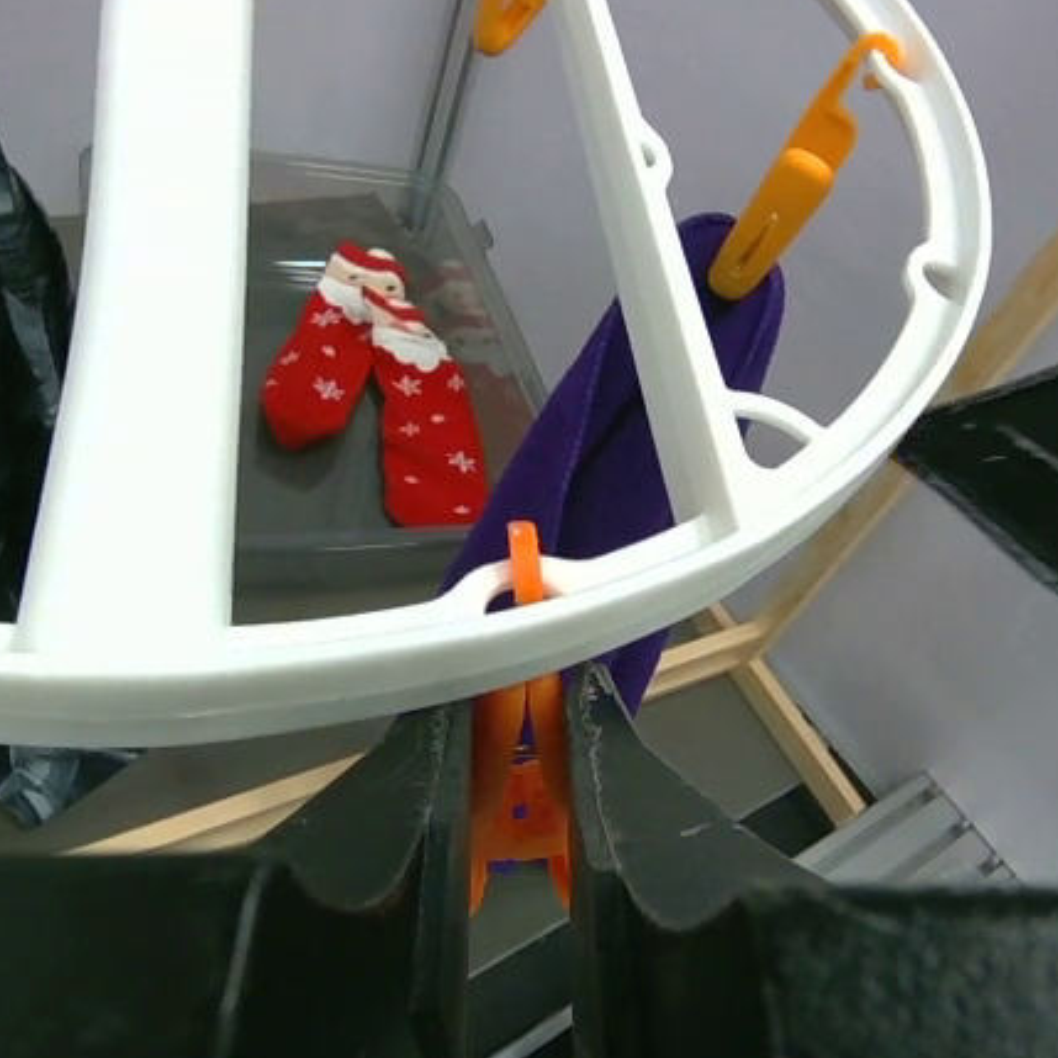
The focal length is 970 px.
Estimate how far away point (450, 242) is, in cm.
91.2
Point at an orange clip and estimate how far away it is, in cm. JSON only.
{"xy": [516, 785], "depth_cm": 12.5}
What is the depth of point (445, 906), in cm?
8.0
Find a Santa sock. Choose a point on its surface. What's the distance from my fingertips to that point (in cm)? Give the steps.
Where the fingertips would meet: pixel (521, 688), depth ~ 14.9 cm
Santa sock: pixel (319, 376), depth ~ 75.4 cm
Ahead = object depth - fingertip depth = 75.4 - 14.9 = 60.5 cm
Right of the fingertips ~ -15.5 cm
Down from the fingertips ~ -16.6 cm
Distance = sqrt(ahead**2 + right**2 + down**2) = sqrt(60.5**2 + (-15.5)**2 + (-16.6)**2) = 64.6 cm
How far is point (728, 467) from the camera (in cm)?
13.5
